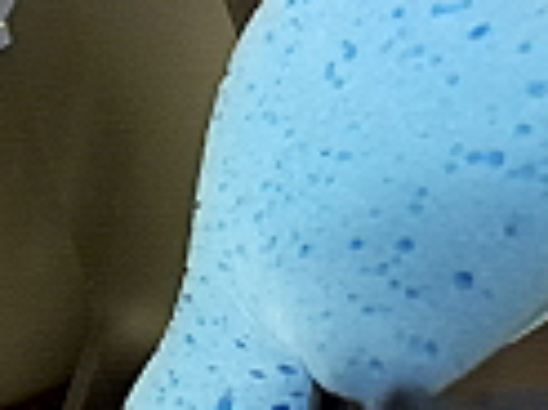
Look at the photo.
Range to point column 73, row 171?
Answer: 21 cm
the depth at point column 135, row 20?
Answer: 20 cm
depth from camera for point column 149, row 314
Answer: 19 cm
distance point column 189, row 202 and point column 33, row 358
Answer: 16 cm
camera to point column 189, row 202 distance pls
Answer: 19 cm
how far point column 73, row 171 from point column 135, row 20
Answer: 9 cm
